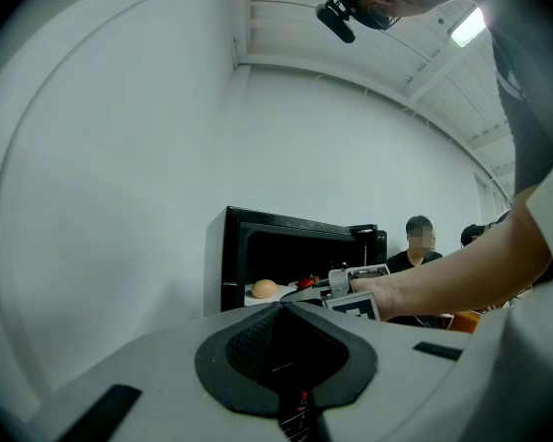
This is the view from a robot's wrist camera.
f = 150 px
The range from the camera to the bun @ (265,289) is 0.300 m.
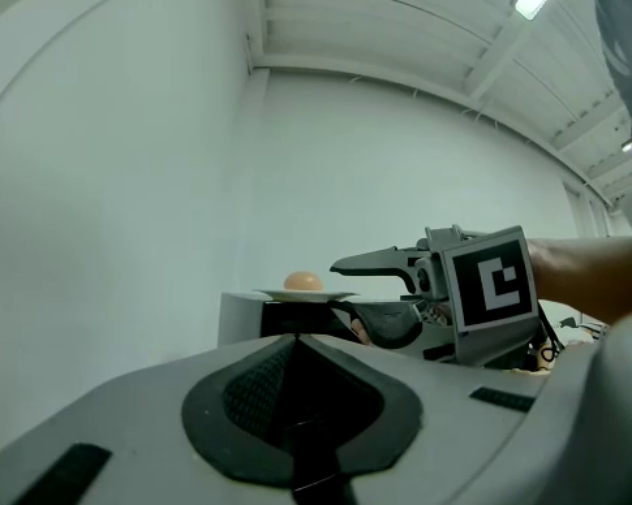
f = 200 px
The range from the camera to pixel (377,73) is 1.213 m.
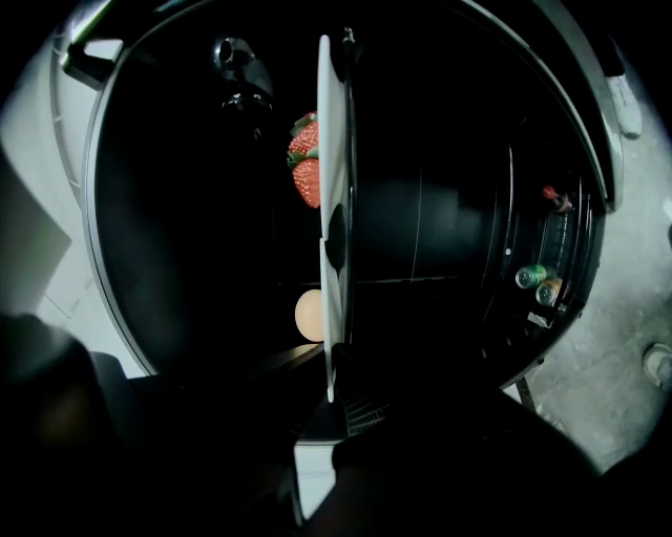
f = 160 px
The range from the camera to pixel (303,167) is 0.108 m.
